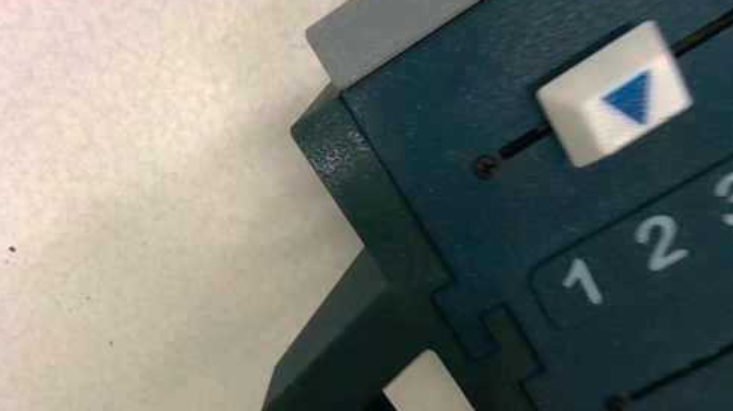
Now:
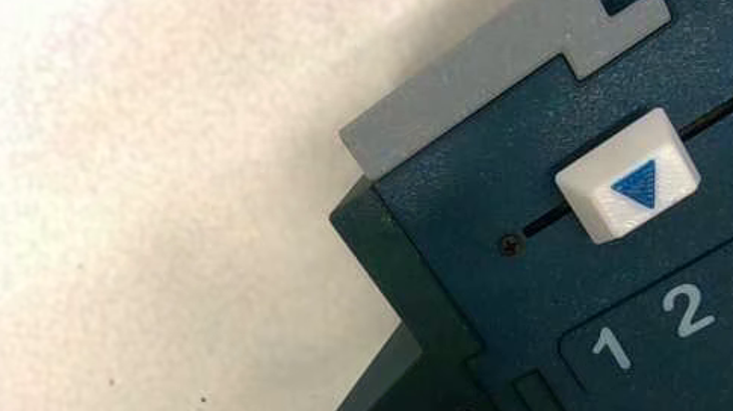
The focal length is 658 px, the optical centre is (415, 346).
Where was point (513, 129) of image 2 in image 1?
moved
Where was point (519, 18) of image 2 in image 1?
out of view
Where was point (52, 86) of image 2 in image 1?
out of view
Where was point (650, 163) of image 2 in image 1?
moved
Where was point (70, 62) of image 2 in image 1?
out of view
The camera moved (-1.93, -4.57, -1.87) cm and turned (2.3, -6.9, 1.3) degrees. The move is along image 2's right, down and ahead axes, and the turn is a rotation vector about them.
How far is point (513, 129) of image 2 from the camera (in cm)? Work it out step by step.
Same point in image 1: it moved, so can't triangulate
Depth ≈ 11.5 cm
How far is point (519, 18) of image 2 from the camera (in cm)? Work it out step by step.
Same point in image 1: out of view, so can't triangulate
Depth ≈ 10.9 cm
